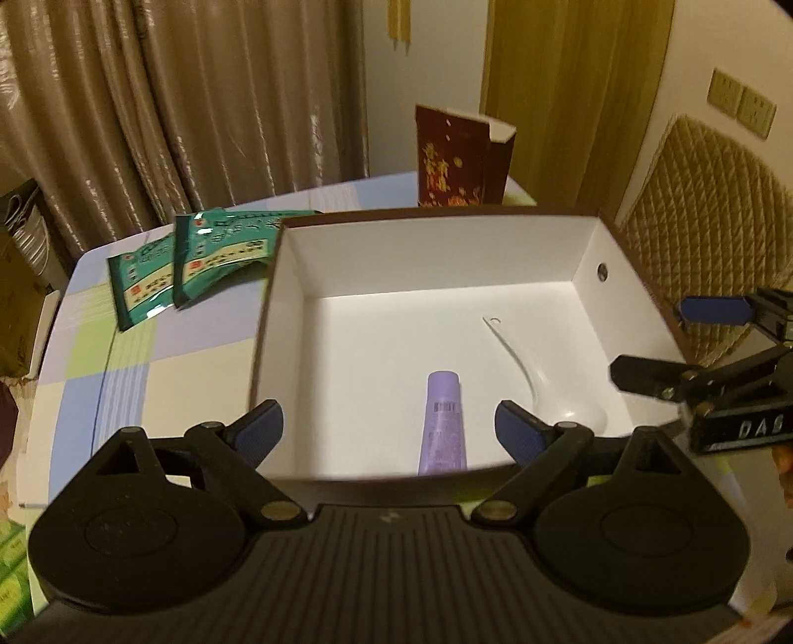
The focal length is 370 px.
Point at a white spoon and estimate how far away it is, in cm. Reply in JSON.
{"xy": [570, 409], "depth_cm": 32.4}
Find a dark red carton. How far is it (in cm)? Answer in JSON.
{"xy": [461, 155], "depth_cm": 41.1}
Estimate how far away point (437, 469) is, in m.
0.28
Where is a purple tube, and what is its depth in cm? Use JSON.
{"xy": [442, 426], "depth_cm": 29.9}
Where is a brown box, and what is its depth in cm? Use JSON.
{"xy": [590, 252], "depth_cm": 37.4}
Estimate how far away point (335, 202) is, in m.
0.55
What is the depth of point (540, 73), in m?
0.51
